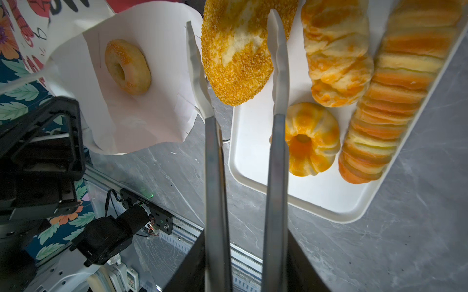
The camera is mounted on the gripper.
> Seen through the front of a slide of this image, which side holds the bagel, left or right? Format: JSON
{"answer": "left"}
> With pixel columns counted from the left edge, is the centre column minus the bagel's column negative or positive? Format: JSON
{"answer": "positive"}
